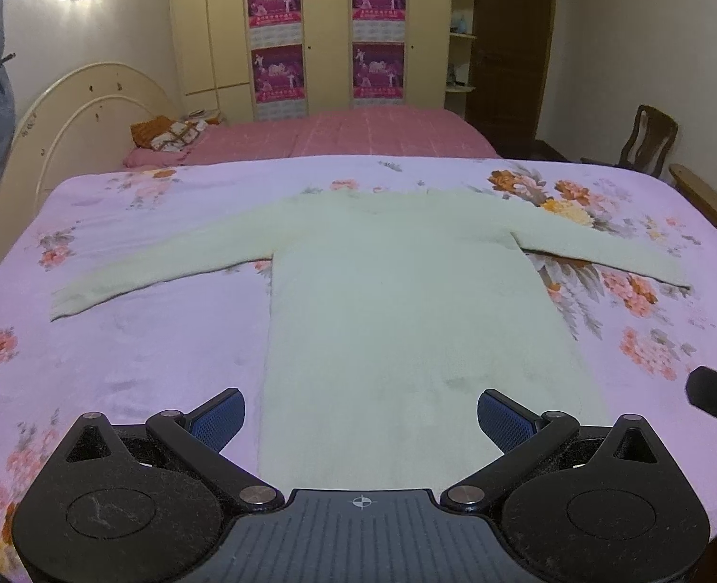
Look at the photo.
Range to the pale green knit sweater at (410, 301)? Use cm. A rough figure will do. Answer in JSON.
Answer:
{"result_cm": 45}
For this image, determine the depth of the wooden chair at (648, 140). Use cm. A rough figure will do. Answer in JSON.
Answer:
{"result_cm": 186}
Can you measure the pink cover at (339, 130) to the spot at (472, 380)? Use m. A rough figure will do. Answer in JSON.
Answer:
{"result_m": 1.77}
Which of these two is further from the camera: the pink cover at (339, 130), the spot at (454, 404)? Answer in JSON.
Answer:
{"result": "pink cover at (339, 130)"}
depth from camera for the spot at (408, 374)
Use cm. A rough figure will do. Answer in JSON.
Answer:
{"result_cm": 37}
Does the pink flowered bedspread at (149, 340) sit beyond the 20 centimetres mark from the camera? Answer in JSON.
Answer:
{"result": true}
